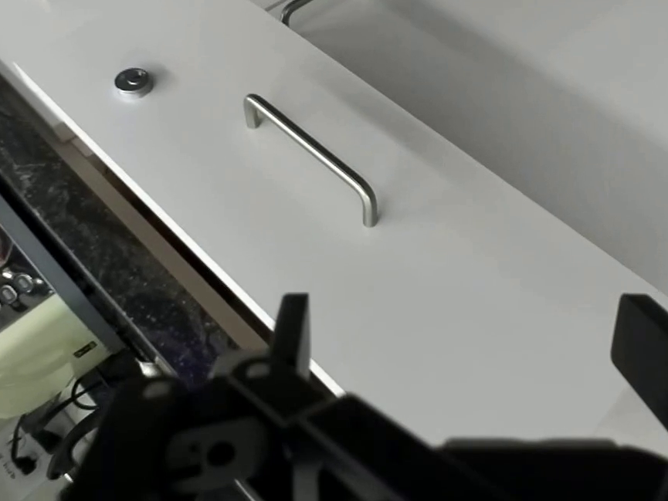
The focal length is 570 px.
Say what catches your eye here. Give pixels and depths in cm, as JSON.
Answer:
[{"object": "silver bar handle", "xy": [318, 152], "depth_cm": 31.4}]

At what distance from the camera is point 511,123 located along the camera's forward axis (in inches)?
18.55

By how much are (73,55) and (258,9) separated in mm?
135

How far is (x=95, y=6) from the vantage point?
53.8 centimetres

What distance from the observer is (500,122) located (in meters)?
0.471

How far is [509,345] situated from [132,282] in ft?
0.763

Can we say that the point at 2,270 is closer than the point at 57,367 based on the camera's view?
Yes

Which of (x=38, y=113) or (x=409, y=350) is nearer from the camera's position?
(x=409, y=350)

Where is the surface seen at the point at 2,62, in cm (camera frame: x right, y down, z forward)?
(-27.5, -15.6, 48.2)

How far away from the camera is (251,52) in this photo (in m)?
0.402

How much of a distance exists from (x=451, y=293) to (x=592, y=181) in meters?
0.207

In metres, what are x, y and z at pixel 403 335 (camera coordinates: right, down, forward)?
(0.036, 0.044, 0.291)

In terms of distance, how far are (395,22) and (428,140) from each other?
22.9 cm

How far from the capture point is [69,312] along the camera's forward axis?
0.566 m

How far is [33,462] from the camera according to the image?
2.882 feet

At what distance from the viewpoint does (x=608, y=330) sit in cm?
29.3

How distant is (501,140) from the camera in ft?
1.513

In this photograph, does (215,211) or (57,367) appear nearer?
(215,211)
